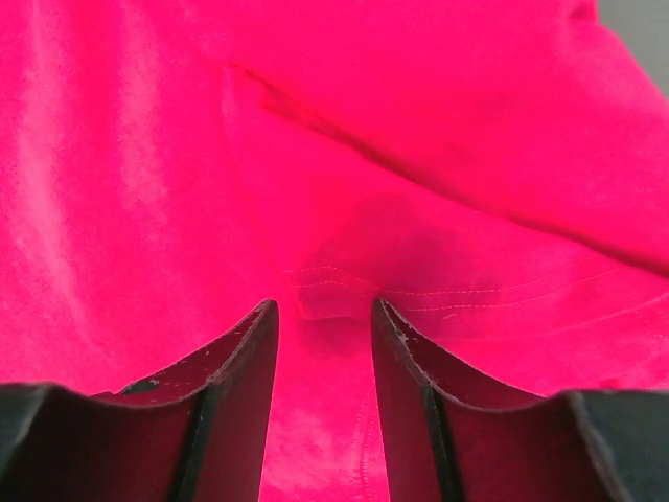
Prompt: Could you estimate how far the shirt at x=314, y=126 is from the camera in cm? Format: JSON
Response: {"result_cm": 14.5}

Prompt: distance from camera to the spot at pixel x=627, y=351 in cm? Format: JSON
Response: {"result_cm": 16.5}

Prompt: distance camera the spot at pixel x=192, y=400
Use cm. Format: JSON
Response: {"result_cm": 6.5}

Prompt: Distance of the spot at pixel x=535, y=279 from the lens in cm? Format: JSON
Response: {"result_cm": 15.8}

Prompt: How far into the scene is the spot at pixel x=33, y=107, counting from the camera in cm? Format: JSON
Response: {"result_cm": 14.0}

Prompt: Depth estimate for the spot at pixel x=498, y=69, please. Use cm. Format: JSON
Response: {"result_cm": 13.2}

